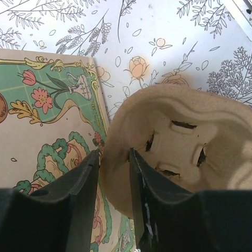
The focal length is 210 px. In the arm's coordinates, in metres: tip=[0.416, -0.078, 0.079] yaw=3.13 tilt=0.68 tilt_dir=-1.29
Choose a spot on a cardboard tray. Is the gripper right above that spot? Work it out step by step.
Cardboard tray: at (199, 126)
Going straight down, the gripper lands at: (113, 154)
Error right in the picture ≈ 0.064 m
Error up in the picture ≈ 0.016 m
Picture right, in the arm's axes = (cos(yaw), sin(yaw)) = (cos(3.13), sin(3.13)) = (-1.000, 0.012)
Picture up, in the arm's axes = (-sin(yaw), cos(yaw)) = (-0.012, -1.000)
Move = error right × picture right + error up × picture up = 0.064 × (-1.000, 0.012) + 0.016 × (-0.012, -1.000) = (-0.064, -0.015) m
New position = tip + move = (0.416, -0.078) + (-0.064, -0.015) = (0.352, -0.093) m
Length of the move = √((-0.064)² + (-0.015)²) = 0.066 m
Lined up (within 0.02 m)? 0.066 ≥ 0.02, so no
